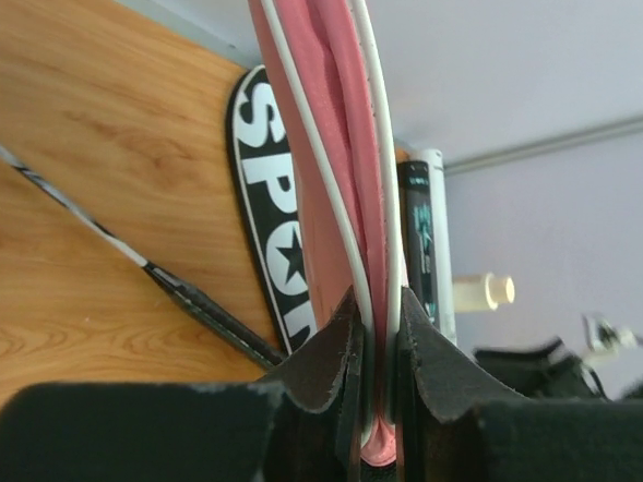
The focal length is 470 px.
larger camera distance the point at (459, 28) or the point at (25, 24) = point at (459, 28)
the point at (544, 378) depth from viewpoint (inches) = 20.5
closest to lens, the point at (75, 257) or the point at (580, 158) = point at (75, 257)
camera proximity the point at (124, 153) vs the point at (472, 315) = point at (124, 153)
